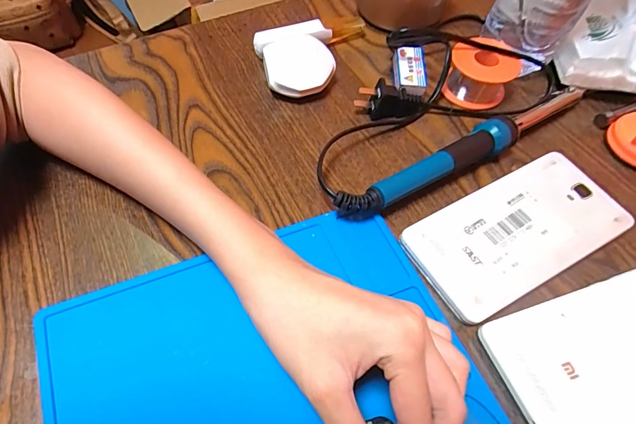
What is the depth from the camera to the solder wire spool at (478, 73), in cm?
32.5
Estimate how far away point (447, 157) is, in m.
0.275
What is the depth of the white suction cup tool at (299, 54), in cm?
33.6
